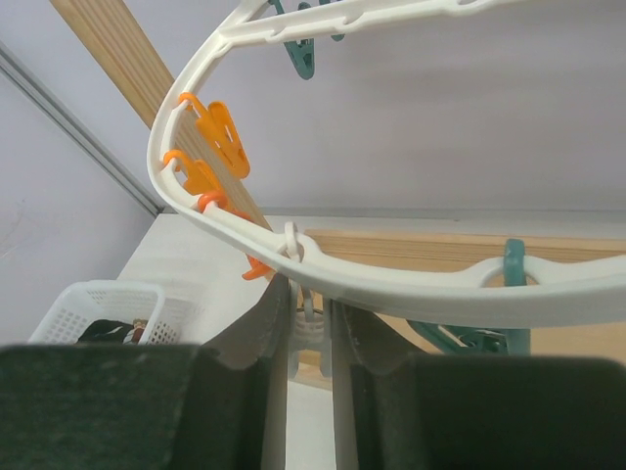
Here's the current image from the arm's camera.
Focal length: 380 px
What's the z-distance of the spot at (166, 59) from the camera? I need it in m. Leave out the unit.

0.570

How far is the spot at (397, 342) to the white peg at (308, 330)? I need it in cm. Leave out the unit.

5.1

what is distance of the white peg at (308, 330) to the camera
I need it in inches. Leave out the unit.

5.1

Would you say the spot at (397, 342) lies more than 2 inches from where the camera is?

yes

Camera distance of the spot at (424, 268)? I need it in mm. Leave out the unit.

590

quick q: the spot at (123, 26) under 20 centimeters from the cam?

no

